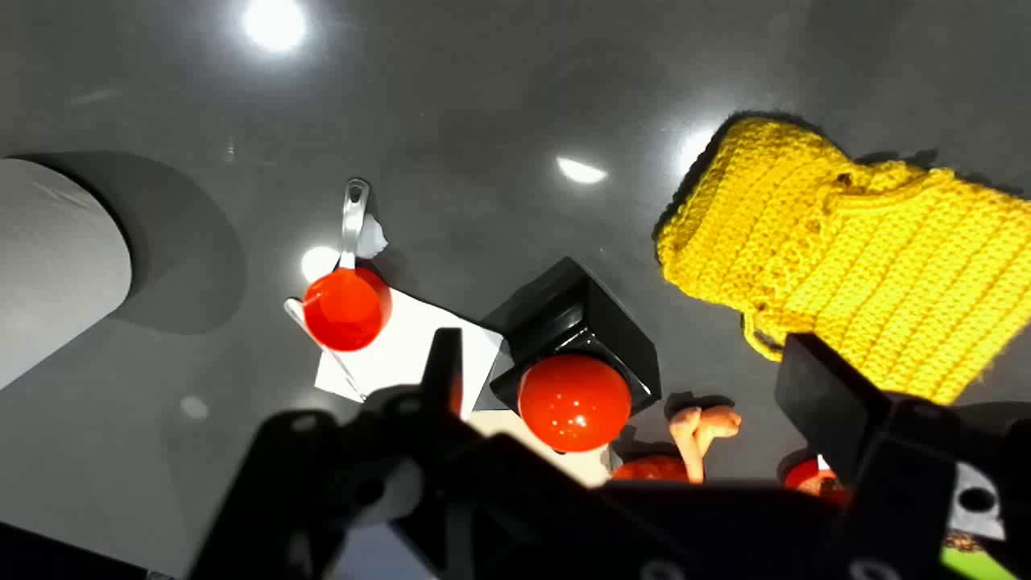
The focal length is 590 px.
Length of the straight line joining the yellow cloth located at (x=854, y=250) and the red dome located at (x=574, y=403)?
Best guess: 9.0 inches.
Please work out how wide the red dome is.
About 3.4 inches, judging by the image.
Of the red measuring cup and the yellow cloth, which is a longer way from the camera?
Probably the red measuring cup.
